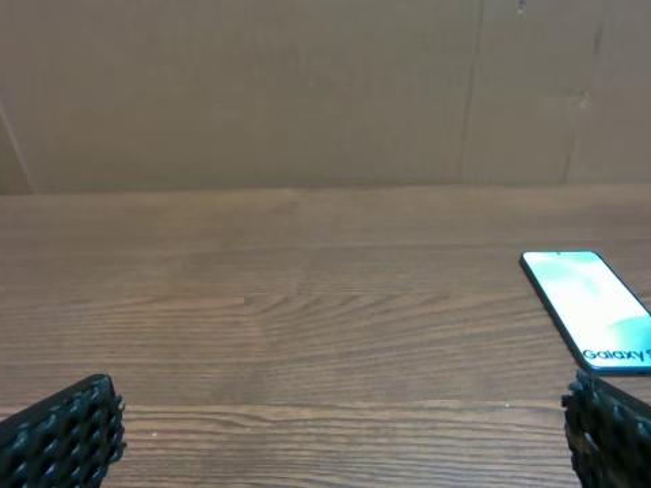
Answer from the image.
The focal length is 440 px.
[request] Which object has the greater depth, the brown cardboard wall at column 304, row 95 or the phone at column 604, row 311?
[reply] The brown cardboard wall
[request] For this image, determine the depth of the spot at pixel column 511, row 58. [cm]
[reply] 53.4 cm
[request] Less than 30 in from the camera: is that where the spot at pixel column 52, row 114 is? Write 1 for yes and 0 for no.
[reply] 1
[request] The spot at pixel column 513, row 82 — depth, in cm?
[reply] 54.7 cm
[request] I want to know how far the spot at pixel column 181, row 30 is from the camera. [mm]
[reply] 546 mm
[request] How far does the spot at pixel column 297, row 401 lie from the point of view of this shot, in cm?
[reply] 30.1 cm
